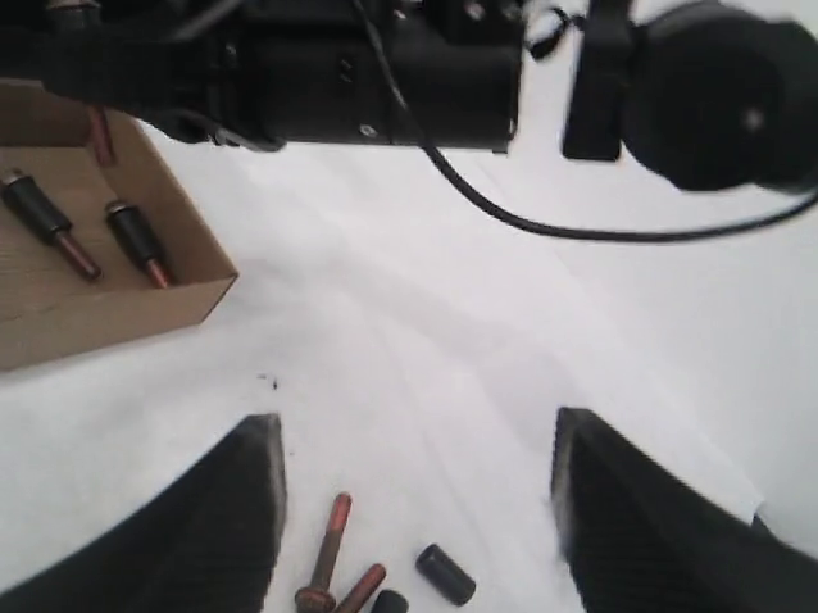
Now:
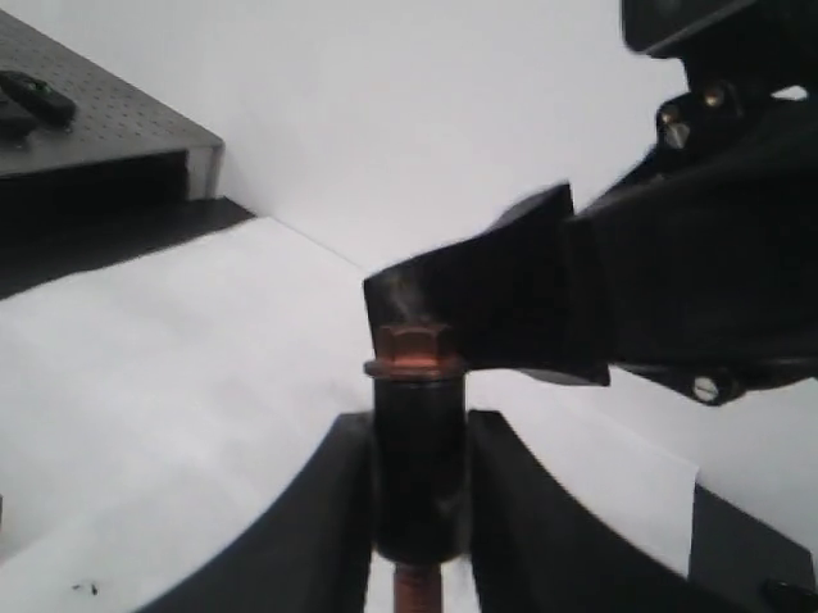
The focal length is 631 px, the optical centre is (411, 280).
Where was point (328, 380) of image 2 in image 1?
[465, 266]
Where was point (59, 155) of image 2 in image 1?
out of view
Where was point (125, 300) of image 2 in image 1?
hidden
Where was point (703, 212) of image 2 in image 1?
moved
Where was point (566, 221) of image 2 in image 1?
moved
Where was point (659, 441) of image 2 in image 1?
[734, 444]
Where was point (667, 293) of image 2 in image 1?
moved
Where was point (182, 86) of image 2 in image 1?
out of view
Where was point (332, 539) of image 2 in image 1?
on the gripper
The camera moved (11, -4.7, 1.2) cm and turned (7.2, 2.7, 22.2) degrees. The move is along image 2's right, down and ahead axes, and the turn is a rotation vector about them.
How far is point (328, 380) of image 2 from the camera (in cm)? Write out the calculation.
Match in image 1: (465, 266)
Lens distortion: small
Corrected for the turn = (465, 266) rotated by (-7.2, -2.7, -22.2) degrees = (442, 330)
Parallax in x = 442 - 328 = 114 px
Pixels from centre = 442 - 411 = 31 px
Depth = (focal length × move right - pixels from centre × move ahead) / parallax = (631 × 11 - 31 × 1.2) / 114 = (6941 - 37.2) / 114 = 6903.8 / 114 = 60.6 cm
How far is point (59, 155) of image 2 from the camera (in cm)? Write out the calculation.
Match in image 1: out of view, so can't triangulate
Depth by eye ≈ 65.6 cm
